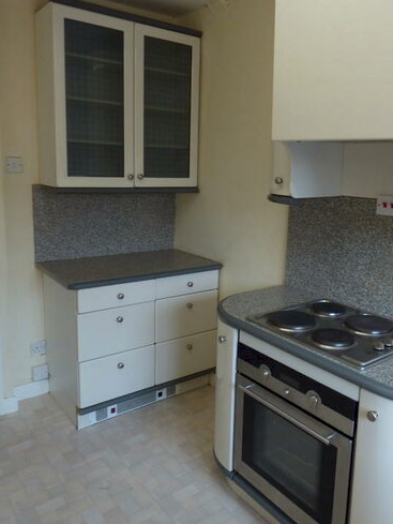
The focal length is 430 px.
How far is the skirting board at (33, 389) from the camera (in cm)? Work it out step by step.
Opposite edges: (14, 394), (48, 386)
Physical span ≈ 22.9 cm
Span in pixels = sqrt((48 - 14)^2 + (394 - 386)^2) = 35 px
Depth = focal length * physical span / span in pixels = 430 * 22.9 / 35 = 281.3 cm
